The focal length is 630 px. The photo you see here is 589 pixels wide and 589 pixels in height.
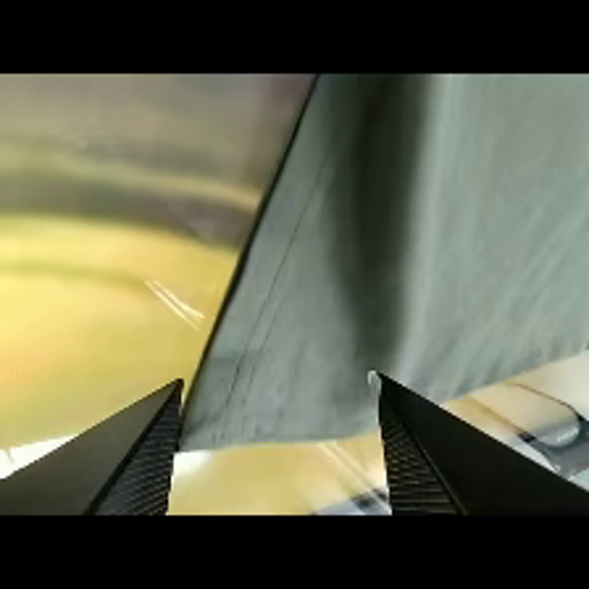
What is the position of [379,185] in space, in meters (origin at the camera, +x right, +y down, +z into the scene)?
(0.034, -0.039, 0.204)

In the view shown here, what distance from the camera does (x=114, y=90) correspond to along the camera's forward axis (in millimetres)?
144

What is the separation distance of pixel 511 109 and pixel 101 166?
0.147 metres

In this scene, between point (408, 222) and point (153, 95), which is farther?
point (408, 222)

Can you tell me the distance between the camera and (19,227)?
149mm

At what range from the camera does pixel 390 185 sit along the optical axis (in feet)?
0.678

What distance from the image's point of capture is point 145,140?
15.4cm

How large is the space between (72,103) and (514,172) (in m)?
0.168

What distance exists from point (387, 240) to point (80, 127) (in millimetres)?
113

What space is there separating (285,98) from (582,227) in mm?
180

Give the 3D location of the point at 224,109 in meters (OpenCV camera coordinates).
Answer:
(-0.013, -0.050, 0.161)

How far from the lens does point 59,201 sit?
150mm

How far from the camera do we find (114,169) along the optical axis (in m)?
0.153

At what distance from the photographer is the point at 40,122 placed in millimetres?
139

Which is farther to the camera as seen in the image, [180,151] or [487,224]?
[487,224]

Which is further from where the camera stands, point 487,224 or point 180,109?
point 487,224

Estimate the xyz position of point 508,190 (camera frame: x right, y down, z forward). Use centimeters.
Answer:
(9.0, -4.4, 24.3)

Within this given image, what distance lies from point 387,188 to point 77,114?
0.341 feet

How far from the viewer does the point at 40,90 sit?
13.6cm

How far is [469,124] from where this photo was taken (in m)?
0.213

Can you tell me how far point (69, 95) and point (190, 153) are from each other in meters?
0.034
